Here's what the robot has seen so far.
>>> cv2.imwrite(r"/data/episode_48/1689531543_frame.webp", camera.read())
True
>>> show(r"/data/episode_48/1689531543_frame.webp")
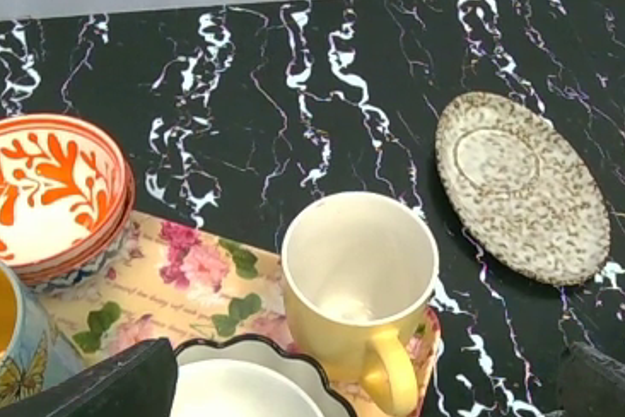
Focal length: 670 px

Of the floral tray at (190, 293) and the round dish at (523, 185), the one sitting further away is the round dish.
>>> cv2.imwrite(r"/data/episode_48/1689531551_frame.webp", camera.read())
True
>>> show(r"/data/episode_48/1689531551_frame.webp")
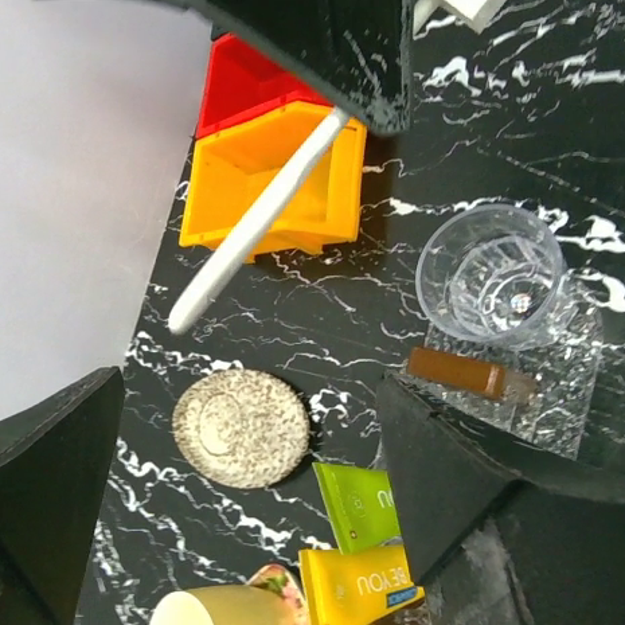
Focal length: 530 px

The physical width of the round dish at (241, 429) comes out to 11.7 cm.
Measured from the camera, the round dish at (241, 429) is 52.7 cm away.
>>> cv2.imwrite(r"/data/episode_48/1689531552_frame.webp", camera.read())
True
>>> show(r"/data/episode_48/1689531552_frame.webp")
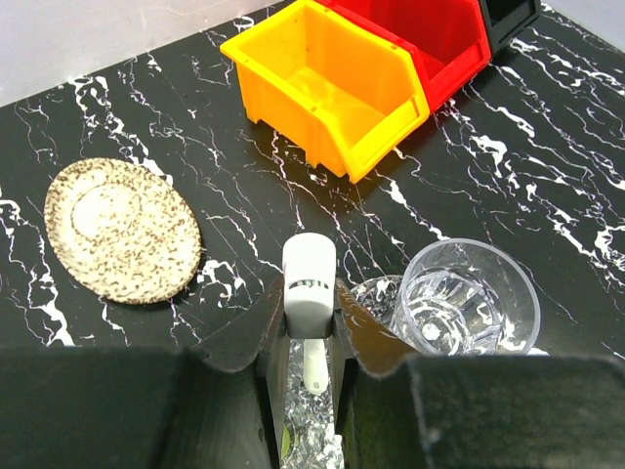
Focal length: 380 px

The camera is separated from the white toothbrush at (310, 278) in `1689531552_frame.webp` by 10.1 cm.
